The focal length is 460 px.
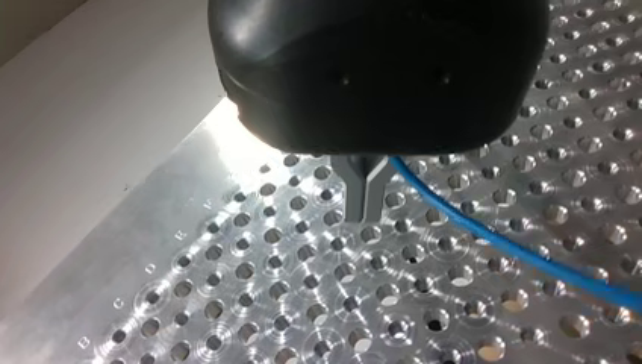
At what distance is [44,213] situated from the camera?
4.406ft

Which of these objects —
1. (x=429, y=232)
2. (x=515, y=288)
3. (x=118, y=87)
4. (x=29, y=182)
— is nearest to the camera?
(x=515, y=288)

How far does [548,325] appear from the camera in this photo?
156 mm

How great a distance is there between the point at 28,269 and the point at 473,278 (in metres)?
1.359

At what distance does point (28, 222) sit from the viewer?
133.8 cm

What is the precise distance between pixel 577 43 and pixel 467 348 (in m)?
0.170

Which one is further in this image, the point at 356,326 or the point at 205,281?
the point at 205,281

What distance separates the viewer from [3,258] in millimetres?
1272

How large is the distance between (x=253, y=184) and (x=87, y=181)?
1.335 m

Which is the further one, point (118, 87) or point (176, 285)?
point (118, 87)

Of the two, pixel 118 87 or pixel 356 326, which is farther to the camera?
pixel 118 87

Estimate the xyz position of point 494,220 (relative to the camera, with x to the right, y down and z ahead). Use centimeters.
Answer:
(6.7, 1.0, 18.5)

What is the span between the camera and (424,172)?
0.208 m

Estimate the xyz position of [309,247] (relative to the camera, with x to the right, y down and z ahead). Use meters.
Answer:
(-0.007, 0.022, 0.199)

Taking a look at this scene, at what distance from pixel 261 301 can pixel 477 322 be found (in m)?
0.084

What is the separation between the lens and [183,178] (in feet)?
0.804

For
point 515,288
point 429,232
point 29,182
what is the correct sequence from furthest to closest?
1. point 29,182
2. point 429,232
3. point 515,288

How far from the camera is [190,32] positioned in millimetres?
1763

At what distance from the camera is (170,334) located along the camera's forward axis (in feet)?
0.623

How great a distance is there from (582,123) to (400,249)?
0.099 m

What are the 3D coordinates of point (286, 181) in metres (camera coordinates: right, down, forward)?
(-0.019, -0.007, 0.226)

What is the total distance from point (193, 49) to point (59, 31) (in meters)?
0.812

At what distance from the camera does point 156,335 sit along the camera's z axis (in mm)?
191
